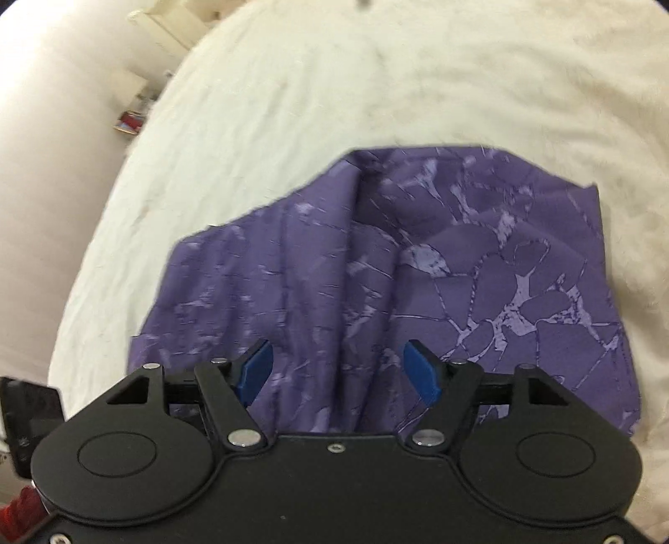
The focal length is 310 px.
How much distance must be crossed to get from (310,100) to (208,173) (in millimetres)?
179

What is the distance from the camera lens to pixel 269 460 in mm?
52

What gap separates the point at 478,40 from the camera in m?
0.226

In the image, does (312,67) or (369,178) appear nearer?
(369,178)

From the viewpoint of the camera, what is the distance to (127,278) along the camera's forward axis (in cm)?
42.4

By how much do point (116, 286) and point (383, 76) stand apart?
51.7 centimetres

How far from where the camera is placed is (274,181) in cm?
30.9

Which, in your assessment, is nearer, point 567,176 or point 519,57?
point 567,176

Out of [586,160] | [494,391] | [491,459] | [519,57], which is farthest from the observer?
[519,57]

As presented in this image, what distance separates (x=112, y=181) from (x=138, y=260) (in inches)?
54.47

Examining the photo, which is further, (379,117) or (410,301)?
(379,117)

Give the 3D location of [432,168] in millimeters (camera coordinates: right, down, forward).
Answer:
(61, -75, 191)

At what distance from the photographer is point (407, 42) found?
29.0 cm

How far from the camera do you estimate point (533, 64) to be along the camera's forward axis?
0.181 m

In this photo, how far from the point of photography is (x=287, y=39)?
502 mm

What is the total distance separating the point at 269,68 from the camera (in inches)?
18.57

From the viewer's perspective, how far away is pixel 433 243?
178mm

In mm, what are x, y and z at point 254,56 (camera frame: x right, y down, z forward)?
(-197, -518, 557)

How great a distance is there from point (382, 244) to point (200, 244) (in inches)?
6.83

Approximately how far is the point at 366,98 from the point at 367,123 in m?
0.043

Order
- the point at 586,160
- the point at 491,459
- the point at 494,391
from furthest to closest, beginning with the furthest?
the point at 586,160 → the point at 494,391 → the point at 491,459

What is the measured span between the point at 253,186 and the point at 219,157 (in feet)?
0.455

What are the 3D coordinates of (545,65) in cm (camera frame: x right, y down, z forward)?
(17.5, -18.4, 17.2)
